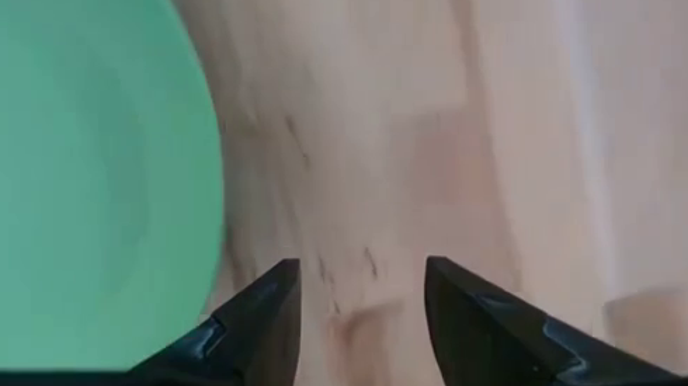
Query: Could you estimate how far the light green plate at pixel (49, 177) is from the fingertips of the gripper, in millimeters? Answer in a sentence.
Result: The light green plate at pixel (49, 177) lies roughly 166 mm from the fingertips.
